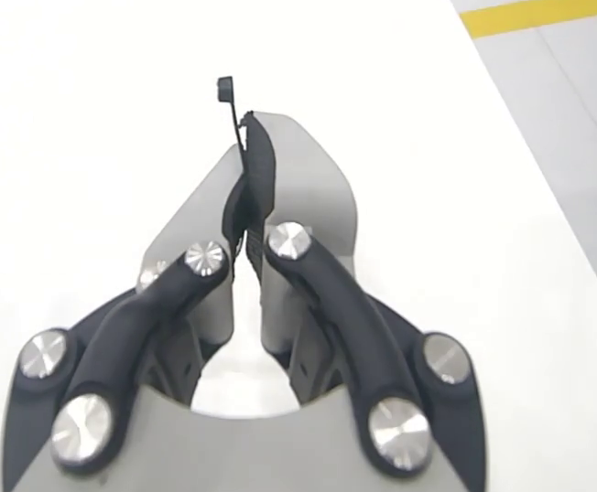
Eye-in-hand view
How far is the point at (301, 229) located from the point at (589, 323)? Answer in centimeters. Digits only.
25.6
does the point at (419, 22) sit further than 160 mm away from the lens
Yes
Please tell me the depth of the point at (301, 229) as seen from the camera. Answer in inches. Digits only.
3.6
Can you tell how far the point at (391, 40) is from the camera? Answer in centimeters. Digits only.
33.1
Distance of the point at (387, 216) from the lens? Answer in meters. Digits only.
0.295
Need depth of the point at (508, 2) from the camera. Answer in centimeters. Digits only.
95.5
